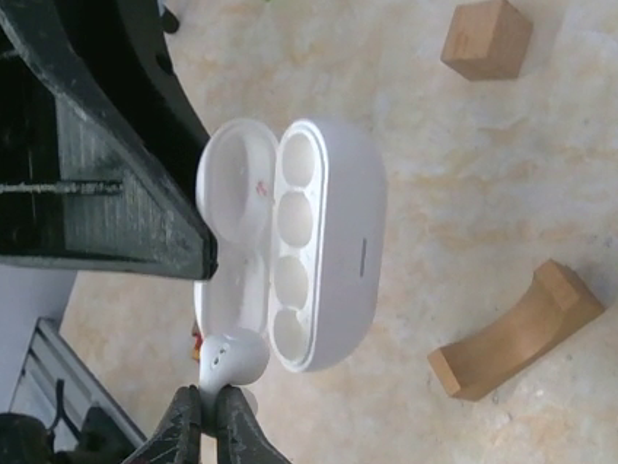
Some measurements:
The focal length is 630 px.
Input: If you kept only the pixel columns with index below width / 2, would the wooden arch block seen at column 558, row 305 still be visible? Format: JSON
Output: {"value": "no"}
Input: If the photo were mistakenly rotated 180 degrees and then flipped left-to-right, which side of centre would the wooden arch block seen at column 558, row 305 be on, right or left? Format: JSON
Output: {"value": "right"}
